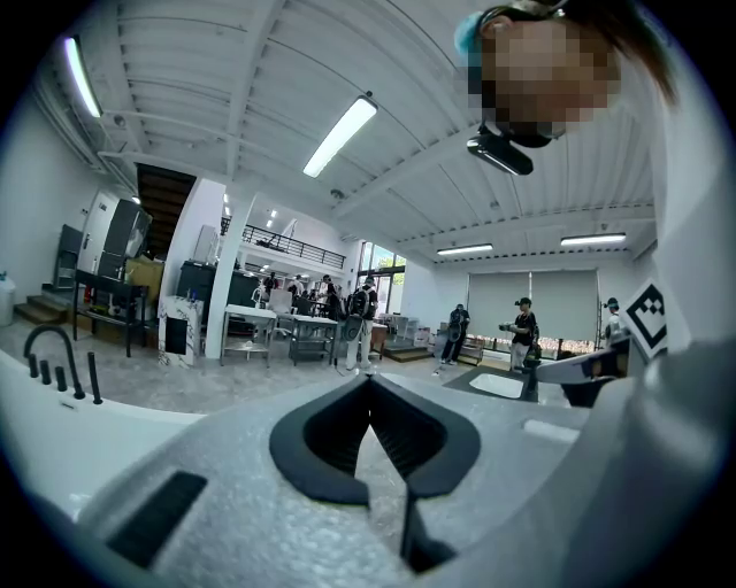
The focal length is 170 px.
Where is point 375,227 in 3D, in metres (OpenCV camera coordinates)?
(0.161, -1.376, 3.819)

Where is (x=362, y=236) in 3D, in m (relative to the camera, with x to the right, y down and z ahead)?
(-0.123, -1.149, 3.708)

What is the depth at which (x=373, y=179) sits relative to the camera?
88.38 inches

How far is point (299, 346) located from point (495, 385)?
2905 mm

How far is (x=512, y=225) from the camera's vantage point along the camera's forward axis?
2.345m

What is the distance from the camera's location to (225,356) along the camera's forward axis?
2.085 metres

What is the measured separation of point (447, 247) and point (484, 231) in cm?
135.6

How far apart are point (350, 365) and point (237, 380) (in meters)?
1.772

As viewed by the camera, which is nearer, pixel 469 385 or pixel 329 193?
pixel 469 385

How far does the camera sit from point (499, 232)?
2528 mm

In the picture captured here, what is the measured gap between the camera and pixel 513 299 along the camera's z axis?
372.7 cm

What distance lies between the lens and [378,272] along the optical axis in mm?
5620

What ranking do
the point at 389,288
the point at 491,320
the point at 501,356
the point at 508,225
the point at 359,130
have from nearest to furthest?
the point at 359,130
the point at 508,225
the point at 501,356
the point at 491,320
the point at 389,288

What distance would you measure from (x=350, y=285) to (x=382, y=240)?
200.1 cm

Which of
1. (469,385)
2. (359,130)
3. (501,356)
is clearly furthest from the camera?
(501,356)

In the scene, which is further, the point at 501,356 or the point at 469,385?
the point at 501,356

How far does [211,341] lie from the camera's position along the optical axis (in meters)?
1.883

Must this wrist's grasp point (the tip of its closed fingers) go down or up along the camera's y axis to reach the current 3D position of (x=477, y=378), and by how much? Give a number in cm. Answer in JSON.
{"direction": "down", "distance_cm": 53.9}

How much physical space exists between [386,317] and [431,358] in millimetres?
1951

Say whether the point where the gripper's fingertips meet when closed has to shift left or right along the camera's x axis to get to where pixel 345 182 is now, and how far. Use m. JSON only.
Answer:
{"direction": "left", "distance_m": 0.355}

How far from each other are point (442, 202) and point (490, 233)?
1.119 m

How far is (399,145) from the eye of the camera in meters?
1.589

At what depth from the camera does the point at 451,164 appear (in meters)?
1.700

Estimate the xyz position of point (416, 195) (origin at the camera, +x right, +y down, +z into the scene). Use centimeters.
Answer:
(75.5, -144.2, 245.6)

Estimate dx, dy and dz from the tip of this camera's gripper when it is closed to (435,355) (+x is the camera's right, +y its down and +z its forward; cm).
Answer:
(186.1, 184.1, 436.3)

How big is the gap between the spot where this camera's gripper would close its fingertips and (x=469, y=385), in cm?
104.3

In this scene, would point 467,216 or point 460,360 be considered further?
point 460,360
